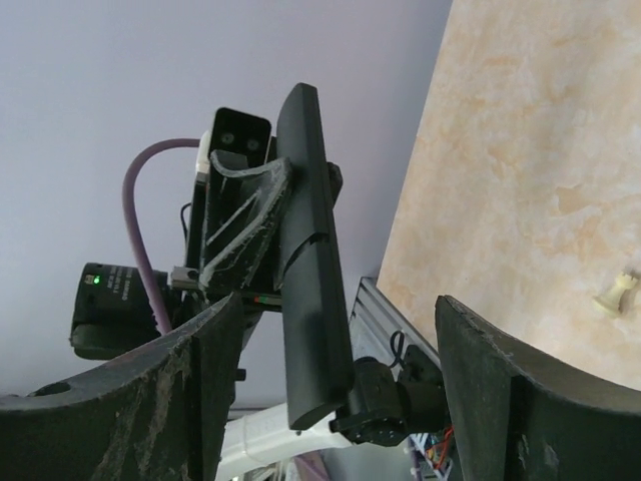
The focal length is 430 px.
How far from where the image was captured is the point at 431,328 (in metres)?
0.59

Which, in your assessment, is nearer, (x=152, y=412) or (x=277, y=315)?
(x=152, y=412)

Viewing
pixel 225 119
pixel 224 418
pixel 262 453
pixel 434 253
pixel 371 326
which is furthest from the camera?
pixel 371 326

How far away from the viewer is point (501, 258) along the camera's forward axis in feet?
1.57

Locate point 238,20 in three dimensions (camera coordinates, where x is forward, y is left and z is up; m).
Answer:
(0.613, 0.113, 0.307)

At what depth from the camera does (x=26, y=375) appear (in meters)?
0.70

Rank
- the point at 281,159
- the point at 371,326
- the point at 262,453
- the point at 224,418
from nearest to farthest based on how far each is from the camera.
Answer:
the point at 224,418 → the point at 281,159 → the point at 262,453 → the point at 371,326

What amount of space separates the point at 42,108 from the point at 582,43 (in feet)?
2.12

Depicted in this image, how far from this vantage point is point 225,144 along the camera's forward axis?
30.8cm

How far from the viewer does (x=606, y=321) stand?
0.35m

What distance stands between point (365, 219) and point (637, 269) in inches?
18.75

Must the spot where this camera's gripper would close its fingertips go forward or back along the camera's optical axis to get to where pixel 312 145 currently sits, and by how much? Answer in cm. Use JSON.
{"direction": "forward", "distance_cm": 3.6}

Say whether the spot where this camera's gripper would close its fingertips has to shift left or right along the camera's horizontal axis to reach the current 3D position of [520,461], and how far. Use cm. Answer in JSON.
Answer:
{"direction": "right", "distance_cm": 2.9}

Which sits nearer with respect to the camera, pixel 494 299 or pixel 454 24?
pixel 494 299

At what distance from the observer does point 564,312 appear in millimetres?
393

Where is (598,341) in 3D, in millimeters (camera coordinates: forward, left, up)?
(357, -242, -88)

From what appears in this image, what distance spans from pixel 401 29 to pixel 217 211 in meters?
0.56

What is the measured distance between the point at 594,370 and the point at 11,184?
0.73 m

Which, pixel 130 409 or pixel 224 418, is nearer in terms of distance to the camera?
pixel 130 409

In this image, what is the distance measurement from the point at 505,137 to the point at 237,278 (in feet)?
1.33

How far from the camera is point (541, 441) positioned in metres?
0.07

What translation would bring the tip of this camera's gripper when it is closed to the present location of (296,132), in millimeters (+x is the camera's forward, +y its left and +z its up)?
(48, 17, 70)

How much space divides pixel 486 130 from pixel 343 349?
0.47 metres

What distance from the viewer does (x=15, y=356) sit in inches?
27.17

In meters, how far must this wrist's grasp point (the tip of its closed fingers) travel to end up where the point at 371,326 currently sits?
0.62

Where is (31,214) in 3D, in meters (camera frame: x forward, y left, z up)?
(0.629, 0.402, 0.035)

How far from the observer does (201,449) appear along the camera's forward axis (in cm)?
10.5
